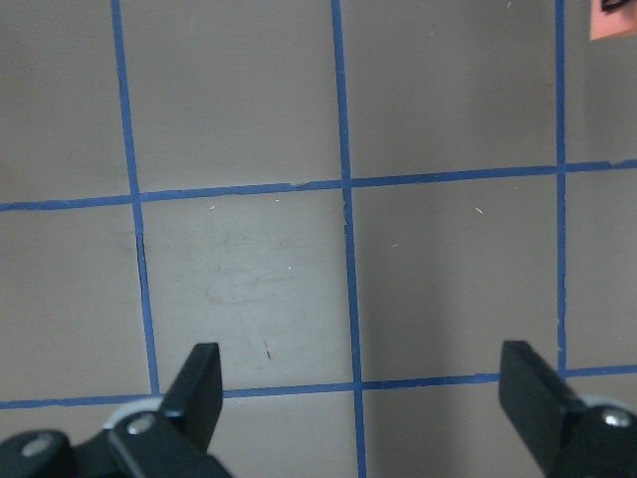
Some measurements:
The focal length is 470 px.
Q: For a straight-on approach to the orange block, what lateral and vertical repositioning does the gripper need first in millimetres?
A: right 213 and up 161
Q: I'd like the distance from the camera to the orange block. I need it in millimetres. Just the number.
A: 359
